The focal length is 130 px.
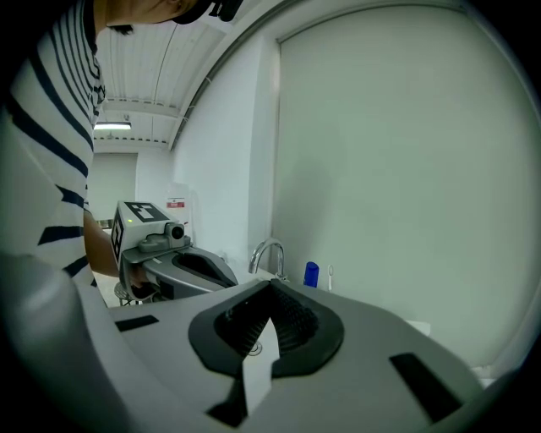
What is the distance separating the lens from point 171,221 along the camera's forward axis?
0.153 m

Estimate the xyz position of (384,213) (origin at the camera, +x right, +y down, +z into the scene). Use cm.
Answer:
(38.9, -1.0, 35.4)

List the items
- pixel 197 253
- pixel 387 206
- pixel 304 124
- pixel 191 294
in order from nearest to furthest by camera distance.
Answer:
1. pixel 191 294
2. pixel 197 253
3. pixel 387 206
4. pixel 304 124

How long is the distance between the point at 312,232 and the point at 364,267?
0.256 m

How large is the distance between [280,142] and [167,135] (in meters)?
3.924

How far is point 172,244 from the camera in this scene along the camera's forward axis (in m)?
0.143

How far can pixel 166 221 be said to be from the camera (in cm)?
14.5

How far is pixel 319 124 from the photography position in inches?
18.99

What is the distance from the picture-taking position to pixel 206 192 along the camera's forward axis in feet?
3.153

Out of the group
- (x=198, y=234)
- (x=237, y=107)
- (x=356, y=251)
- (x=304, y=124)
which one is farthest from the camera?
(x=198, y=234)

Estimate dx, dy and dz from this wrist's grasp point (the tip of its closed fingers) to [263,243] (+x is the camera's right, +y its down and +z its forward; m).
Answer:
(-0.012, 0.017, 0.214)

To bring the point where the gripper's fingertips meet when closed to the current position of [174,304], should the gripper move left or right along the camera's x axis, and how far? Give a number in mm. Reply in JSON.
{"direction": "left", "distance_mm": 46}

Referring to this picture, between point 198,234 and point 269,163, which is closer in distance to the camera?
point 269,163

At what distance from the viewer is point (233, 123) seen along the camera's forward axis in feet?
2.187

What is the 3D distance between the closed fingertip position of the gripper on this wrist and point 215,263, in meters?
0.080

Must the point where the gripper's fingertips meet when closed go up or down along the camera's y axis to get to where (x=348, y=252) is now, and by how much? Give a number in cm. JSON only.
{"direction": "down", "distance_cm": 8.7}

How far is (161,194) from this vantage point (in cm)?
296.1

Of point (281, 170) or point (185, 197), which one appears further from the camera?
point (185, 197)

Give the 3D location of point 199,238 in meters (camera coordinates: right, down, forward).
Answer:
(-0.691, 0.220, 1.145)

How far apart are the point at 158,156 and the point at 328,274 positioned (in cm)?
463.4

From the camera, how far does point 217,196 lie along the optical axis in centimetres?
81.4

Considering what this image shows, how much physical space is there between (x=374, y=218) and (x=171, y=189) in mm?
1602

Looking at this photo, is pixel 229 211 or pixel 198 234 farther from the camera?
pixel 198 234

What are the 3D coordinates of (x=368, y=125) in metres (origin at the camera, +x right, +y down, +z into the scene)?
(0.364, -0.340, 0.349)

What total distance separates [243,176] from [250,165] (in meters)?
0.069

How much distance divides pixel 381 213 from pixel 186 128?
287.5 centimetres

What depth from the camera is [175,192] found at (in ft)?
3.759
